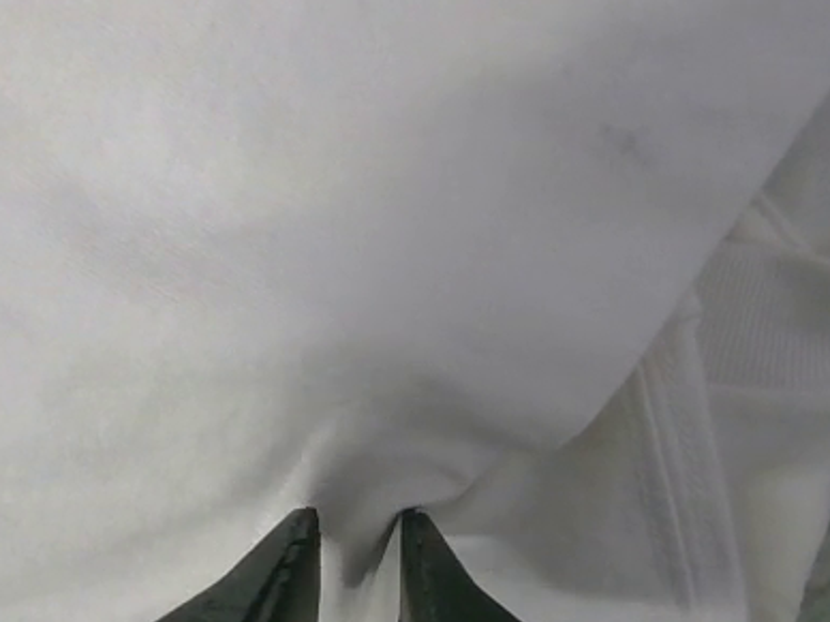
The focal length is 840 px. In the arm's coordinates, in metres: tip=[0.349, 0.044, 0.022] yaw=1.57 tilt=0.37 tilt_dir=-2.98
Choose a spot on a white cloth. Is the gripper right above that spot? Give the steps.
White cloth: pixel (172, 234)
Spot straight below the gripper: (359, 520)
Gap right in the image ≈ -0.026 m
Gap up in the image ≈ 0.053 m
Image right, in the arm's axes = (cos(yaw), sin(yaw)) = (cos(1.57), sin(1.57)) = (0.001, 1.000)
Image up, in the arm's axes = (-sin(yaw), cos(yaw)) = (-1.000, 0.001)
Move = gap right × image right + gap up × image up = -0.026 × (0.001, 1.000) + 0.053 × (-1.000, 0.001) = (-0.053, -0.026) m
New position = tip + move = (0.349, 0.044) + (-0.053, -0.026) = (0.296, 0.018) m
Length of the move = √((-0.053)² + (-0.026)²) = 0.059 m
Lined up (within 0.02 m)? 0.059 ≥ 0.02, so no
